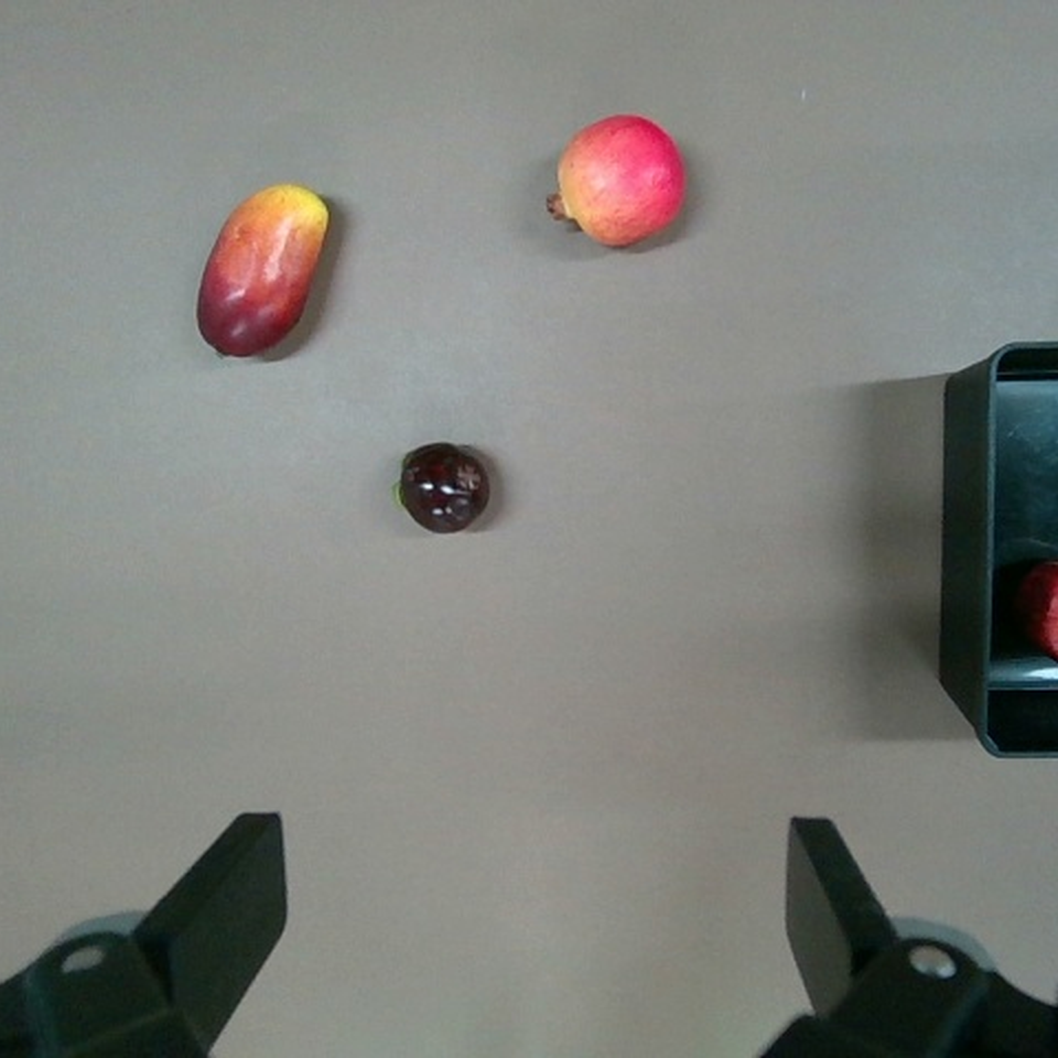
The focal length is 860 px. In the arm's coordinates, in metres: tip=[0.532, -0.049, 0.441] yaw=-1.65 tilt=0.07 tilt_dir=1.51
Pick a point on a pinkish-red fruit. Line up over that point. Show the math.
Pinkish-red fruit: at (622, 166)
Where the gripper would land: (621, 569)
Offset right in the image: about 0.007 m
Offset up in the image: about 0.251 m
Image right, in the arm's axes = (cos(yaw), sin(yaw)) = (cos(-1.65), sin(-1.65)) = (-0.079, -0.997)
Image up, in the arm's axes = (-sin(yaw), cos(yaw)) = (0.997, -0.079)
Move = offset right * image right + offset up * image up = 0.007 * (-0.079, -0.997) + 0.251 * (0.997, -0.079) = (0.250, -0.027) m
Goal = tip + move = (0.532, -0.049) + (0.250, -0.027) = (0.782, -0.076) m
Distance to move = sqrt(0.250^2 + (-0.027)^2) = 0.251 m
Lined up already (within 0.02 m)? 0.251 >= 0.02, so no
